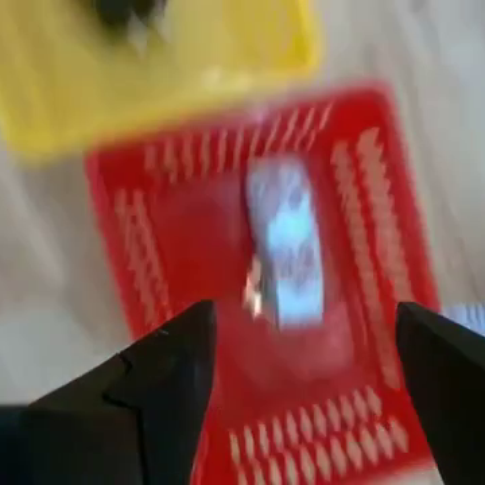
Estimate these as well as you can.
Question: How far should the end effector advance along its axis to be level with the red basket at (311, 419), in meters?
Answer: 0.073 meters

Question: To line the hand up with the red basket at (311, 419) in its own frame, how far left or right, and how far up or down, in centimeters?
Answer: 1.1 centimeters to the right / 9.8 centimeters down

